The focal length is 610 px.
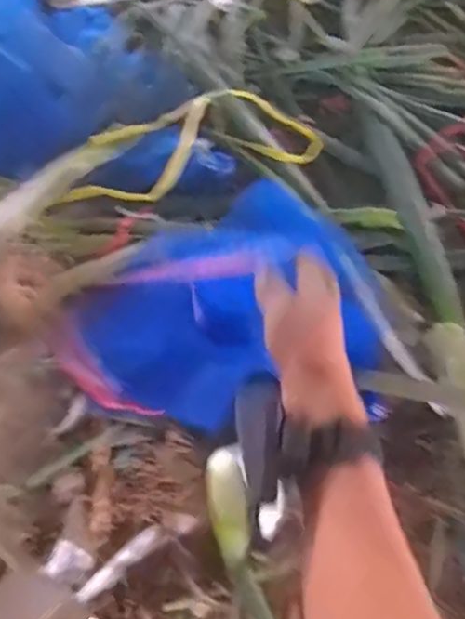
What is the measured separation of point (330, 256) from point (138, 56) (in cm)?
41.2

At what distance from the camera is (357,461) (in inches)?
14.45

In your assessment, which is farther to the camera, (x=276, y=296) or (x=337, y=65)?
(x=337, y=65)

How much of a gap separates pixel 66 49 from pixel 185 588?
706mm

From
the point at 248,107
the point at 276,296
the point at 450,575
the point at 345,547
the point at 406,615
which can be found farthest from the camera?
the point at 248,107

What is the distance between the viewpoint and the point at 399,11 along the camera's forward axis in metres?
0.980

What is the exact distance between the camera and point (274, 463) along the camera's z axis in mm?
379

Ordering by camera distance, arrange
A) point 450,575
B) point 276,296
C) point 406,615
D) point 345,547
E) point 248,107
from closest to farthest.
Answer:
1. point 406,615
2. point 345,547
3. point 276,296
4. point 450,575
5. point 248,107

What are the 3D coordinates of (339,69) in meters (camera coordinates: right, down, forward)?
(0.158, -0.354, 0.888)

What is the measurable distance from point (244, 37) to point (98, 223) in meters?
0.394

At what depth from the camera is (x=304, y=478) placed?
0.375 meters

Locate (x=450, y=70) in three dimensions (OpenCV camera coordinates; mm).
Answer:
(323, -355, 897)

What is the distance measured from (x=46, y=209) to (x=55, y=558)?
0.401m

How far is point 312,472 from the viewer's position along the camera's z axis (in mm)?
372

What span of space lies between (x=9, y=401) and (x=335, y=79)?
62.7 centimetres

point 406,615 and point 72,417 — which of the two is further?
point 72,417

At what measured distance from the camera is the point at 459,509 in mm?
646

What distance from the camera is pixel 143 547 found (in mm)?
636

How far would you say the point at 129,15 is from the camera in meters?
0.899

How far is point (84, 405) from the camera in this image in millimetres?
674

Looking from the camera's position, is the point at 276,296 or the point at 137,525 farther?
the point at 137,525

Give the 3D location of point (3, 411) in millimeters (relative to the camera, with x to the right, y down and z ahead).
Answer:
(-251, 111, 670)

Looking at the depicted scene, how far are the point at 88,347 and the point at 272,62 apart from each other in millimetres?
505
